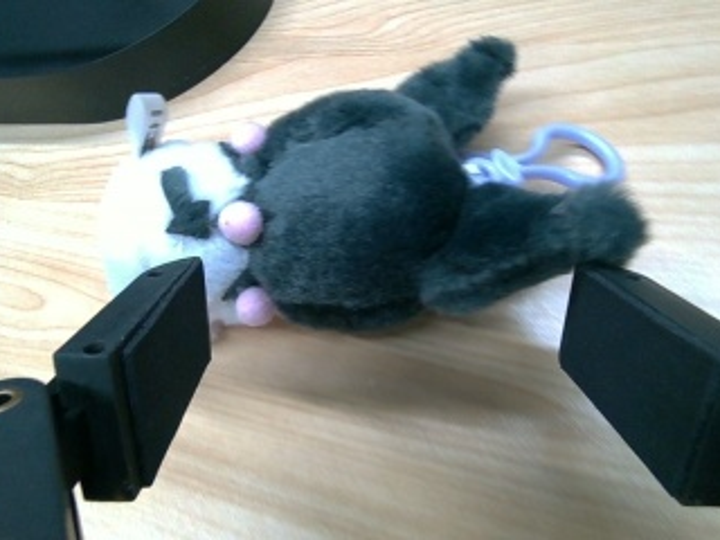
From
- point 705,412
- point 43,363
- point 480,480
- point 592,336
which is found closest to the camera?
point 705,412

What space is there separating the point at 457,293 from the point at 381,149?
3.3cm

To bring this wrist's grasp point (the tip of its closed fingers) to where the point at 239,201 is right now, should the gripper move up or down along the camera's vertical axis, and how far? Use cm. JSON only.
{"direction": "up", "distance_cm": 2.0}

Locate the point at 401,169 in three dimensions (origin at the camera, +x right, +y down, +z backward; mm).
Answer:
(7, -18, -89)

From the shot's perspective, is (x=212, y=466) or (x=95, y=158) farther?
(x=95, y=158)

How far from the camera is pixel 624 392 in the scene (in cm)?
7.9

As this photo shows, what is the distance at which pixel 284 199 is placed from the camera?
9.5 centimetres

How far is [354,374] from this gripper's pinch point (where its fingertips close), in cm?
3.4

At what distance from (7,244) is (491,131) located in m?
0.205

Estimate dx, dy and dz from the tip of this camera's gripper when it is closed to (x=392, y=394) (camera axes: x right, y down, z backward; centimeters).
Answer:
(0.4, 2.7, -1.8)

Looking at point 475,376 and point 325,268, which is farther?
point 475,376

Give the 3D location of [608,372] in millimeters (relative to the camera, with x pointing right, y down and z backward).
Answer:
(42, 17, -84)

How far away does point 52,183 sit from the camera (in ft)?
0.721

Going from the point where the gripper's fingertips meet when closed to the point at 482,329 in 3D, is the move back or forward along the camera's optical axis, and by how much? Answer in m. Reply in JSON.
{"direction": "forward", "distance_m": 0.021}

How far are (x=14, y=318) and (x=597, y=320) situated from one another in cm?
19.9

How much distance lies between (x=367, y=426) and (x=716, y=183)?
11.7cm

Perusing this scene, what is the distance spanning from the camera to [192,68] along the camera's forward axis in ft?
0.732

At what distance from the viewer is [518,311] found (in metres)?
0.134

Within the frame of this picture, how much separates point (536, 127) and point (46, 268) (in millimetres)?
193

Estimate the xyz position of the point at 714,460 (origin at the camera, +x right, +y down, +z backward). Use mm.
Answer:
(47, 25, -66)

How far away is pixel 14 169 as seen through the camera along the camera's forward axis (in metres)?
0.234

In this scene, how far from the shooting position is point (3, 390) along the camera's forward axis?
6.2 centimetres

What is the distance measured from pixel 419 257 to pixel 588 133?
9.5 centimetres

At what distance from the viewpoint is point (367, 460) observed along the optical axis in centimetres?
12.4

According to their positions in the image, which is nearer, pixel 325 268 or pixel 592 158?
pixel 325 268

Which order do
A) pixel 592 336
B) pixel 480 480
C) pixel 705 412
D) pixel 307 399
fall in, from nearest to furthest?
pixel 705 412 < pixel 592 336 < pixel 480 480 < pixel 307 399

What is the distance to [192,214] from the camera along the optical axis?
0.110 meters
